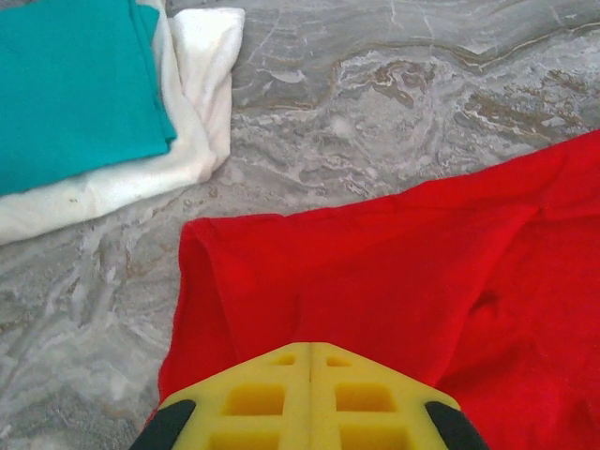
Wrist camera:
Q1. Find which of the red cloth at 374,272 and the folded white t-shirt at 202,84 lies farther from the camera. Answer in a sentence.
A1. Given the red cloth at 374,272 and the folded white t-shirt at 202,84, the farther one from the lens is the folded white t-shirt.

Q2. Quick one: depth of the folded teal t-shirt at 66,84? Answer in a sentence.
A2. The folded teal t-shirt at 66,84 sits 27.3 cm from the camera.

Q3. How far does the camera sit from the spot at pixel 163,185? Tell me briefly.
A3. The depth of the spot at pixel 163,185 is 26.9 cm.

Q4. What's the as-the-crow-flies distance from the spot at pixel 163,185 to the spot at pixel 428,347? Answer in a sentence.
A4. The real-world distance between the spot at pixel 163,185 and the spot at pixel 428,347 is approximately 20.7 cm.

Q5. distance from camera to the spot at pixel 471,396? Answer in a sentence.
A5. The estimated depth of the spot at pixel 471,396 from the camera is 19.9 cm.

Q6. Which lies at a shorter distance from the camera: the spot at pixel 232,294 or the spot at pixel 428,347? Answer in a sentence.
A6. Comparing the spot at pixel 232,294 with the spot at pixel 428,347, the nearer to the camera is the spot at pixel 428,347.

Q7. quick q: the spot at pixel 393,342 under 10 cm from the cam?
A7. no

Q8. I want to know how far the spot at pixel 96,345 is from the camera. Answer in a sentence.
A8. The spot at pixel 96,345 is at a depth of 24.0 cm.

